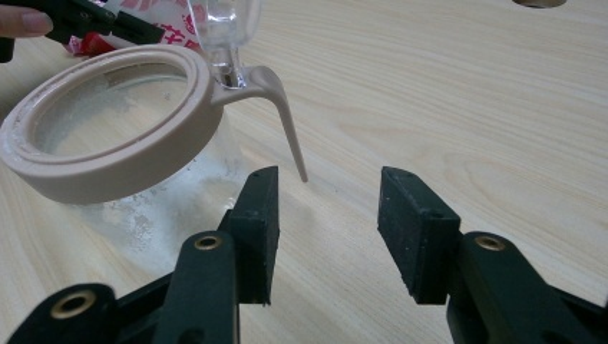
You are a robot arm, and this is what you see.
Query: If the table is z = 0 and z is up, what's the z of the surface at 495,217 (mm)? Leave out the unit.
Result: 0
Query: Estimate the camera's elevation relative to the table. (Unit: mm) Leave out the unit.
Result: 156
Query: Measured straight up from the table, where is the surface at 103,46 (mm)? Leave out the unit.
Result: 20
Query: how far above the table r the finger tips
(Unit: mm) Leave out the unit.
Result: 66
